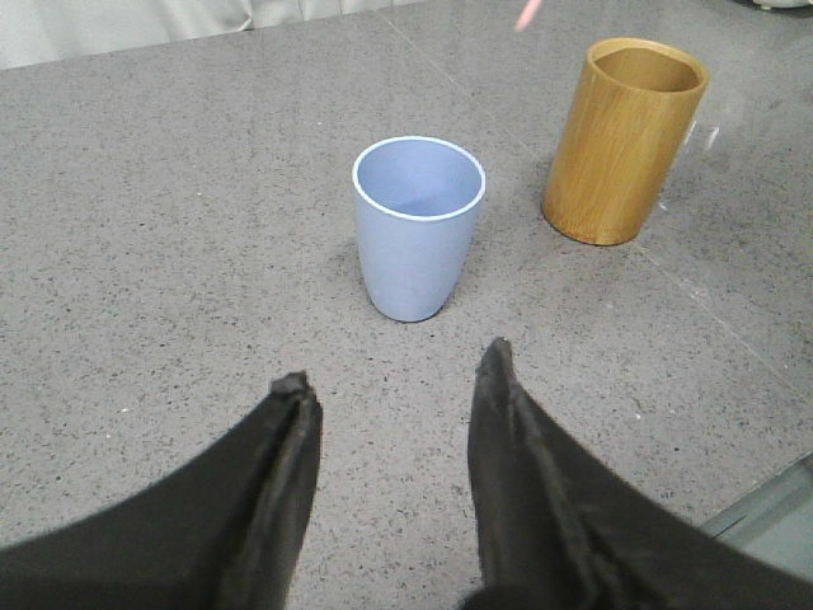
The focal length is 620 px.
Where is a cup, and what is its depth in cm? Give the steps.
Pixel: (419, 184)
Endpoints: (418, 136), (418, 320)
Apparent size = 320 − 136 = 184 px
True size ≈ 12.0 cm
Distance from the camera = focal length × true size / apparent size = 620 × 12.0 / 184 = 40.4 cm
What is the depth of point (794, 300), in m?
0.46
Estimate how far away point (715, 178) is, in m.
0.56
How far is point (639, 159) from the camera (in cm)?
43.2
